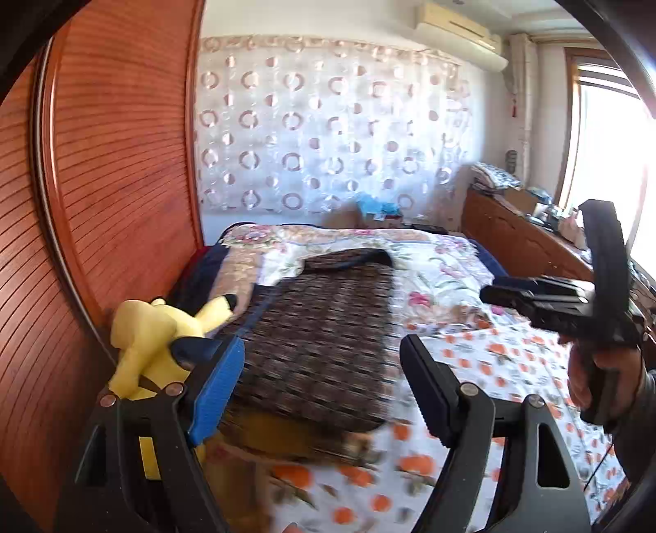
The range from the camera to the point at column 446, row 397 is 3.1 inches.
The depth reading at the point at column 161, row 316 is 15.8 inches.
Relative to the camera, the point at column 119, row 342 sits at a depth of 14.6 inches.
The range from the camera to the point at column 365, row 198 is 78.2 inches.
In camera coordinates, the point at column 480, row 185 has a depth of 73.4 inches.
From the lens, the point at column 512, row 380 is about 11.8 inches away.
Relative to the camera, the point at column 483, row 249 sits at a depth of 54.9 inches.
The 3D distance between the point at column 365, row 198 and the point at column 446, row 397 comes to 80.5 inches.
